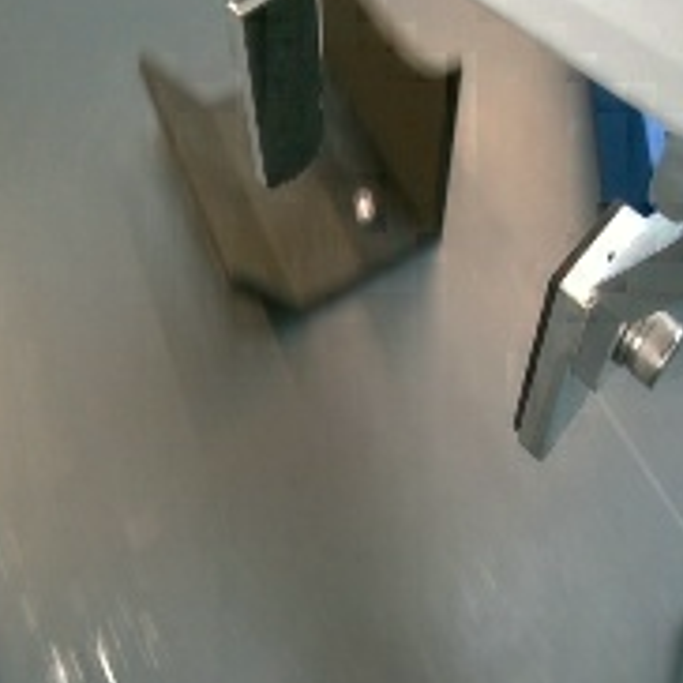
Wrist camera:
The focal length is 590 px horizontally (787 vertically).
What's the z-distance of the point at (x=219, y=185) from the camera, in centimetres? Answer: 27.2
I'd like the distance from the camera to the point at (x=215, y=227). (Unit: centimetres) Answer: 24.4
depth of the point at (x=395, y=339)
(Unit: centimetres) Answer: 26.3
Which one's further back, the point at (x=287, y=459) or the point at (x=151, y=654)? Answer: point at (x=287, y=459)
